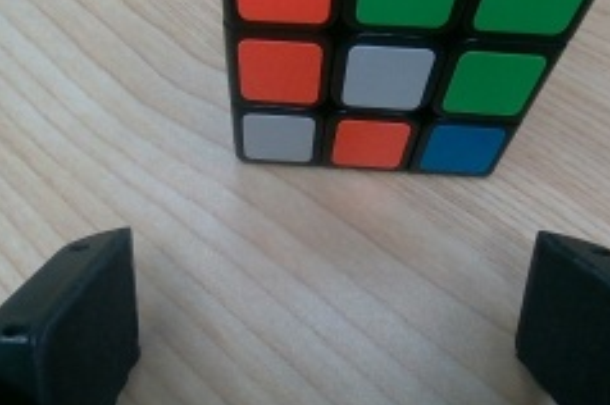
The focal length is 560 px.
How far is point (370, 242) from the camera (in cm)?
11.4
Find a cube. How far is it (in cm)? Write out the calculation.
Location: (411, 52)
Edges: (226, 56), (560, 56)
Span in the image = 560 - 226 = 334 px
Physical span ≈ 5.5 cm
Distance = focal length × physical span / span in the image = 560 × 5.5 / 334 = 9.2 cm
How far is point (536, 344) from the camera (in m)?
0.092
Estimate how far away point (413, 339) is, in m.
0.104
